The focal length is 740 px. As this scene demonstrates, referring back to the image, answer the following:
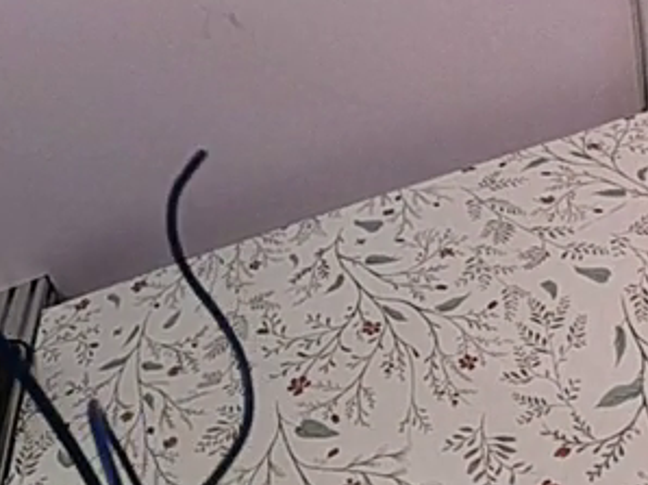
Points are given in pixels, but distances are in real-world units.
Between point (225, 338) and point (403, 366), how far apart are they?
16.6 centimetres

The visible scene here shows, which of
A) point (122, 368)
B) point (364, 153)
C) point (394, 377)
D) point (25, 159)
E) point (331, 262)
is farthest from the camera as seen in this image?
point (364, 153)

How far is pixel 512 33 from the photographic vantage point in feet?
2.473

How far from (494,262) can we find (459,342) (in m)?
0.098

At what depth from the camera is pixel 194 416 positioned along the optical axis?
54.6cm

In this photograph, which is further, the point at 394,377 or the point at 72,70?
the point at 72,70

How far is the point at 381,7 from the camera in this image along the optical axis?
718 mm

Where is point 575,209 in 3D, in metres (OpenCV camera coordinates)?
(0.225, -0.032, 0.639)

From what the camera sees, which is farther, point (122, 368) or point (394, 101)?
point (394, 101)

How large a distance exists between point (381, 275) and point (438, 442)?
0.198m

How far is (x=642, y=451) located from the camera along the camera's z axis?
1.365ft

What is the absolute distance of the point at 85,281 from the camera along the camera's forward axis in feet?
2.665

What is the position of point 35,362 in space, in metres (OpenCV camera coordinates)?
(-0.274, 0.112, 0.663)

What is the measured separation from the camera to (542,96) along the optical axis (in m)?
0.796

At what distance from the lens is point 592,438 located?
43.6 cm

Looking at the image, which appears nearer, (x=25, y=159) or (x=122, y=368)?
(x=122, y=368)

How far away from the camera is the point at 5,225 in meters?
0.761

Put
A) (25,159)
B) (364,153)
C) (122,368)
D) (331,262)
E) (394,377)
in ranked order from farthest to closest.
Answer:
(364,153), (25,159), (331,262), (122,368), (394,377)

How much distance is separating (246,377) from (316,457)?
0.358 ft

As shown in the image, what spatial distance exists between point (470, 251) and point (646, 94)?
358mm

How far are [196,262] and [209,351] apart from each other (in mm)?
150

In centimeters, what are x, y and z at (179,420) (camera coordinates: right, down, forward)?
(-10.9, 13.6, 54.5)

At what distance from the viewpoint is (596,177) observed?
673 mm
